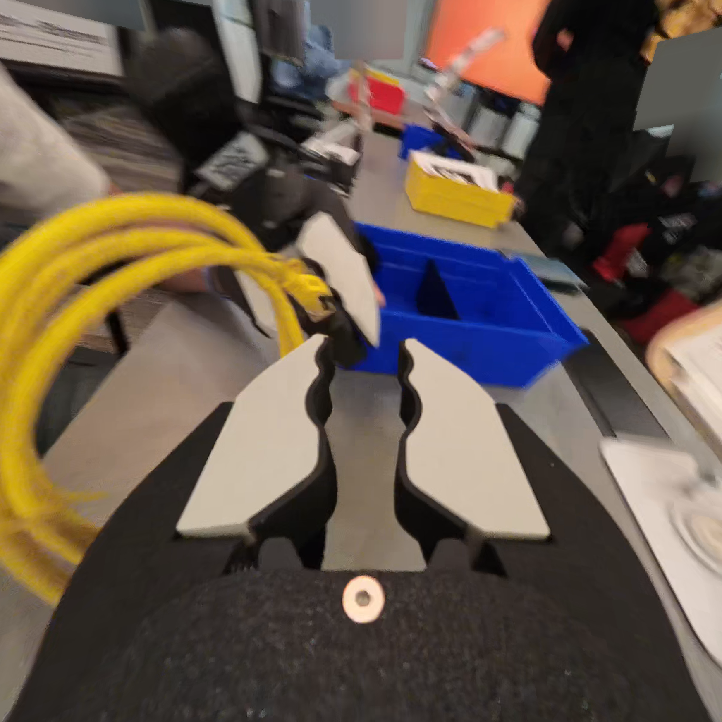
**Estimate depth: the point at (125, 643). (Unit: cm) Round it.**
4 cm

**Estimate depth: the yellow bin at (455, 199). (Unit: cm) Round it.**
95 cm

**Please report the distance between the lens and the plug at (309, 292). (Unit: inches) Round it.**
6 in

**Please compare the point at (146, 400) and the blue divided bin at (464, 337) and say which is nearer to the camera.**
the point at (146, 400)

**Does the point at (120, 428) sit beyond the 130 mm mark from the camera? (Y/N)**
Y

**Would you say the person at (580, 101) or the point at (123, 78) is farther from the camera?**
the person at (580, 101)

